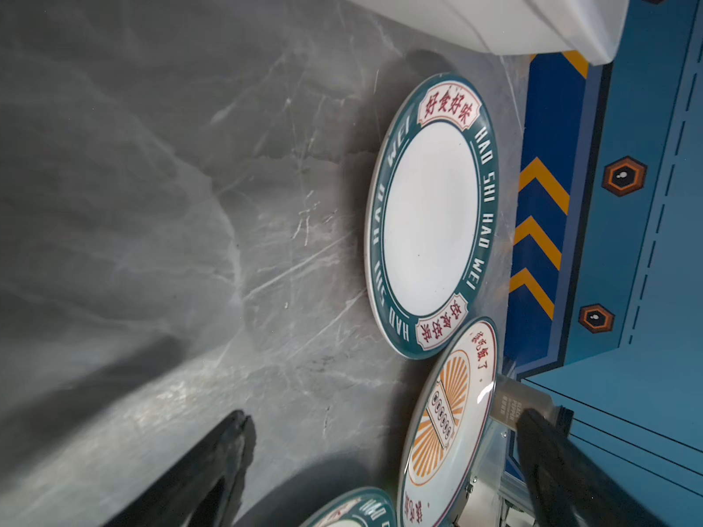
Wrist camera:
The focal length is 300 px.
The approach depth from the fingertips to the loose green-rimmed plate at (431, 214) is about 15 centimeters.
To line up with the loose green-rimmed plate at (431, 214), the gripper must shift right.
